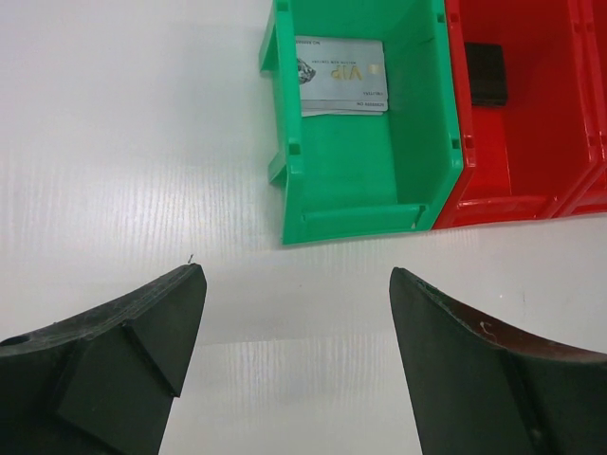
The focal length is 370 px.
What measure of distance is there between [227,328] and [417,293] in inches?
7.98

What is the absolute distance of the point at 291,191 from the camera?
230 millimetres

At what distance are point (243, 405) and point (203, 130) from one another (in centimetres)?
21.3

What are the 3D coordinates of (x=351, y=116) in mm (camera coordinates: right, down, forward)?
(40, -94, 312)

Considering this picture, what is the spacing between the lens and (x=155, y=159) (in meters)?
0.275

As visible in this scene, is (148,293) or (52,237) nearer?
(148,293)

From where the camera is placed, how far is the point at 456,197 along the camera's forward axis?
0.267 meters

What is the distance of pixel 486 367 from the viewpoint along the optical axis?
66 mm

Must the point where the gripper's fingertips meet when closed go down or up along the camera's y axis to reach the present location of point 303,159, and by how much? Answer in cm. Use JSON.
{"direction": "up", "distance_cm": 5.7}

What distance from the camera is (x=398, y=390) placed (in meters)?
0.310

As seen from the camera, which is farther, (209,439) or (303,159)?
(209,439)

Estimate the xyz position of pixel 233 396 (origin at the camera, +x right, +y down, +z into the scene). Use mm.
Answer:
(-54, 128, 279)

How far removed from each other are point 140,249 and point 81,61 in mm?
143

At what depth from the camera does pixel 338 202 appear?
0.303 m

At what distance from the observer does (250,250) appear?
0.288m

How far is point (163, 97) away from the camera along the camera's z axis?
10.98 inches

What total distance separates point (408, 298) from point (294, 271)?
18.1 cm

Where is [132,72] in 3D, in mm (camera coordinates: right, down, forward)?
(-128, -116, 275)

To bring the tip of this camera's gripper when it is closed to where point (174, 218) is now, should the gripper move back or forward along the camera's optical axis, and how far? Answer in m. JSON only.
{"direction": "forward", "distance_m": 0.127}

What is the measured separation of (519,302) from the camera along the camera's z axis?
13.46 inches

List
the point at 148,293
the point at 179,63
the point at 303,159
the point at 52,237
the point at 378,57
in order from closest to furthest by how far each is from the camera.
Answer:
the point at 148,293
the point at 303,159
the point at 52,237
the point at 179,63
the point at 378,57

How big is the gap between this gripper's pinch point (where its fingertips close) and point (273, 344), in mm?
159

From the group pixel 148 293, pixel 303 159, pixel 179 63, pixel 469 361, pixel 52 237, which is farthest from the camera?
pixel 179 63

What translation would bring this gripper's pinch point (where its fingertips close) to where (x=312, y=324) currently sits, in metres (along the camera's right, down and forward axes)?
(0.011, 0.061, 0.146)

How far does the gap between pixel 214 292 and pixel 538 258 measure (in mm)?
301

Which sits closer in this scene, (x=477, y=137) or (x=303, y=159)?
(x=303, y=159)

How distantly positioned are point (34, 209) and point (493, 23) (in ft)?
1.259
